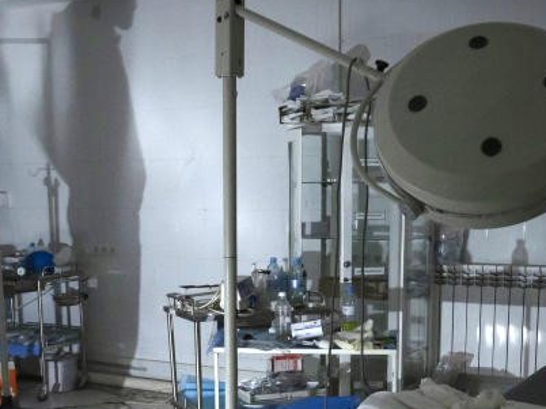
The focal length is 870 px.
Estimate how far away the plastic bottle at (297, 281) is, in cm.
454.7
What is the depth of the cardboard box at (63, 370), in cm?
608.2
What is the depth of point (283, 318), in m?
3.90
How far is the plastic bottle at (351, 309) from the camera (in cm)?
413.7
